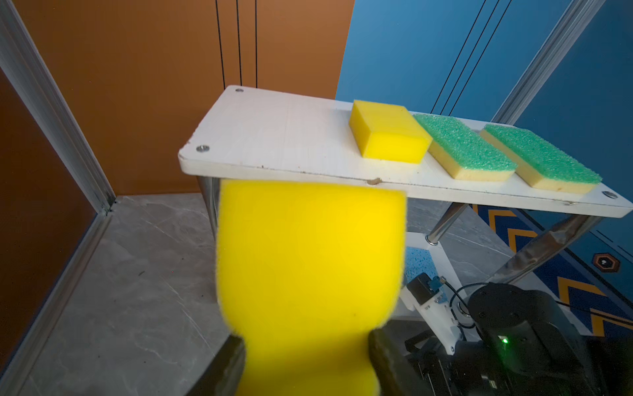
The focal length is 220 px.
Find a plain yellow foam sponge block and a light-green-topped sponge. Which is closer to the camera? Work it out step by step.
Plain yellow foam sponge block: pixel (311, 241), depth ≈ 7.2 cm
Light-green-topped sponge: pixel (467, 155), depth ≈ 23.1 cm
Comparison: 7.2 < 23.1
Closer: plain yellow foam sponge block
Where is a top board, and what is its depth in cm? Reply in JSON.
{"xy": [267, 135], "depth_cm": 24.5}
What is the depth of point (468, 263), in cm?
60.2
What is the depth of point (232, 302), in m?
0.07
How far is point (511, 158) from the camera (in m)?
0.27
